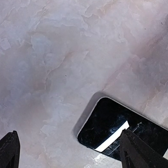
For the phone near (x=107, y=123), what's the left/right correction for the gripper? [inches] 2.1 inches to the right
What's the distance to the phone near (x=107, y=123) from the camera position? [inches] 7.3 inches
